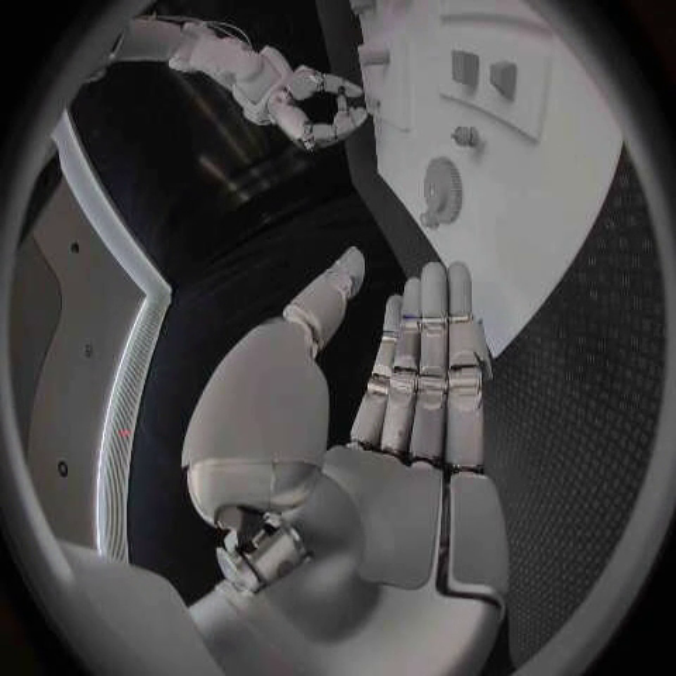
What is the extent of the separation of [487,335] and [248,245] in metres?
2.132

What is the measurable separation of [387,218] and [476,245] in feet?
1.107

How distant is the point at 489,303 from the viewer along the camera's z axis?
0.158m

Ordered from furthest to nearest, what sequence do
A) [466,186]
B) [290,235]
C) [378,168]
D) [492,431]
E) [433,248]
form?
[290,235] > [378,168] > [433,248] > [492,431] > [466,186]

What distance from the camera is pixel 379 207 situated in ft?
1.581

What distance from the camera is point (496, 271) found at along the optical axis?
0.137 meters

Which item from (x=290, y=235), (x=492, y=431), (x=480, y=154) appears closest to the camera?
(x=480, y=154)

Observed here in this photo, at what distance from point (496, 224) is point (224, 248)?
2328 millimetres

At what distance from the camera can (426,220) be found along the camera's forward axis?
8.39 inches

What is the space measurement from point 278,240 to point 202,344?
1.024 meters

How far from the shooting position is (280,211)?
1.741 m

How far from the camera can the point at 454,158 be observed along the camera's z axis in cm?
13.9

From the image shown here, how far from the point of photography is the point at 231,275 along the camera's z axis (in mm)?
1576

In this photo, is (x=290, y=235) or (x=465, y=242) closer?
(x=465, y=242)

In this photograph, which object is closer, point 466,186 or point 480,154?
point 480,154

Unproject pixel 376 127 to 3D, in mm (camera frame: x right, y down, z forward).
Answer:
(71, -330, 281)

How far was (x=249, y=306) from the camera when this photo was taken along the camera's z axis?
4.274 feet

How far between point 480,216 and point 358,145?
18.65 inches

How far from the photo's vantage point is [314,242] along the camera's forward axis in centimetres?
150.4

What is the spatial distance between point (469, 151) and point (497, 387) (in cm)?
20.4

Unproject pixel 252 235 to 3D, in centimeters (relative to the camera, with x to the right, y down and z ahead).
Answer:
(-95.0, -88.5, 182.2)

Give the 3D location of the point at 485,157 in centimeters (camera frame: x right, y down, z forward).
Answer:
(12.1, -12.1, 10.2)

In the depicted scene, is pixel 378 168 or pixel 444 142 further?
pixel 378 168
